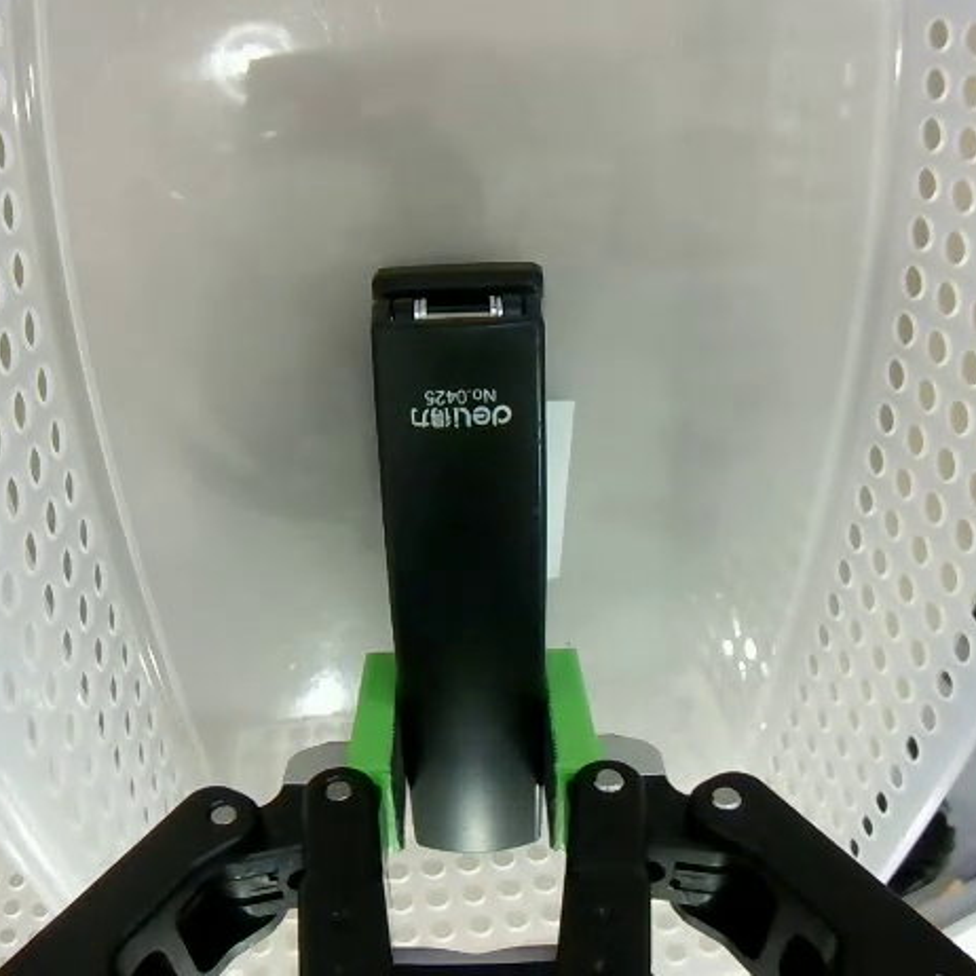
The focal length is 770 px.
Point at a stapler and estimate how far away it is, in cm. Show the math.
Position in the image: (465, 573)
Edge pixels: (386, 559), (547, 555)
Size in pixels = √((547 - 386)² + (559 - 555)²) = 161 px
True size ≈ 2.8 cm
Depth = focal length × true size / size in pixels = 770 × 2.8 / 161 = 13.4 cm
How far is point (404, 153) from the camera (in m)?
0.137
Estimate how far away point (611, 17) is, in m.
0.128
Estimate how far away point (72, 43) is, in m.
0.114
